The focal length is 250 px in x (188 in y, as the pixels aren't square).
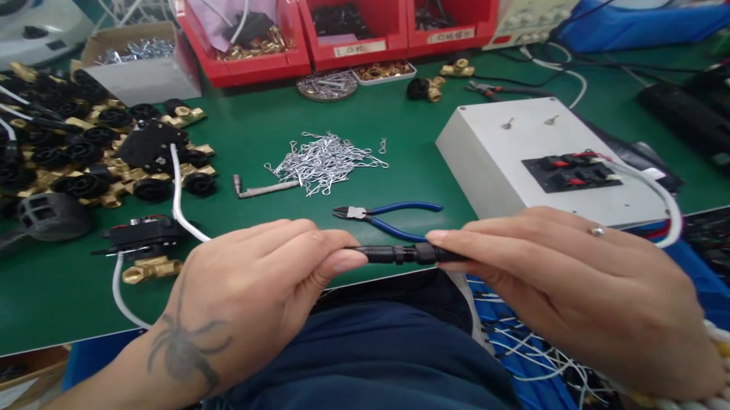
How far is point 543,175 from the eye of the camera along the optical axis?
0.251m

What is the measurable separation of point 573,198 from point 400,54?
0.384m

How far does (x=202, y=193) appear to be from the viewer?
27.7 cm

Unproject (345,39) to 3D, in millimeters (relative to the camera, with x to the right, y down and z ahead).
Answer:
(-39, -413, 456)

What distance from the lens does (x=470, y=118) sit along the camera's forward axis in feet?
0.944

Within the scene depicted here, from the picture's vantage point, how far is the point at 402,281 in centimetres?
36.2

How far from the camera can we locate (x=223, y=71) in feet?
1.097

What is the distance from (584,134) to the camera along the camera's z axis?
28.5 centimetres

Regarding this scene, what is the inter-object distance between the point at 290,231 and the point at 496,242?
0.299 ft

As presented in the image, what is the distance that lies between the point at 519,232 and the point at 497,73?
1.697 ft

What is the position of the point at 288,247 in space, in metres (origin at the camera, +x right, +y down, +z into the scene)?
(-0.034, 0.025, 0.107)

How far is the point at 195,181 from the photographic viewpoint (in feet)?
0.866

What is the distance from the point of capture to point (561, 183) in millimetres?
243

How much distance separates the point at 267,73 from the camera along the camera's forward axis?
1.177 ft

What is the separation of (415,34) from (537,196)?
389 millimetres

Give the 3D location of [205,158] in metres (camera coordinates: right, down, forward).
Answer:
(-0.203, -0.079, 0.290)
